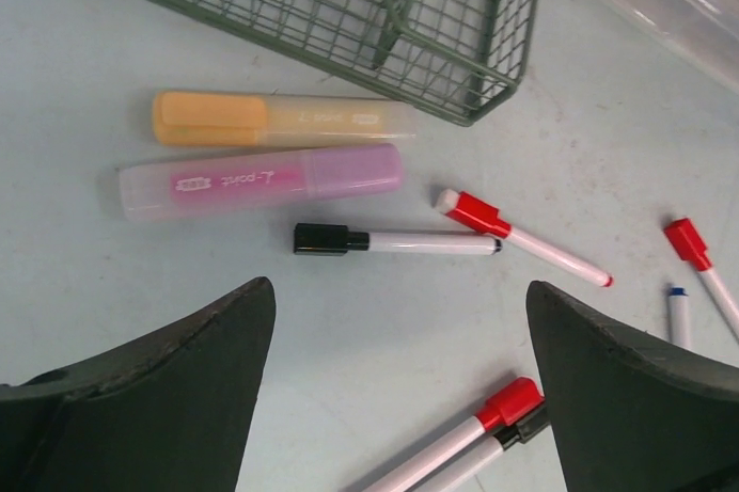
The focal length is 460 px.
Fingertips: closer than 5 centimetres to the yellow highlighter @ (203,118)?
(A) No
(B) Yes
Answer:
A
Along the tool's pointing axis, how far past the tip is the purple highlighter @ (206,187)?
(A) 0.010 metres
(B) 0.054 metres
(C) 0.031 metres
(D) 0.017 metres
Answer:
B
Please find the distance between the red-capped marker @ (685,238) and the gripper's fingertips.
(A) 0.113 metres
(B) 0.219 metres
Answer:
B
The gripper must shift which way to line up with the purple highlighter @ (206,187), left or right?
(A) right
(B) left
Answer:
B
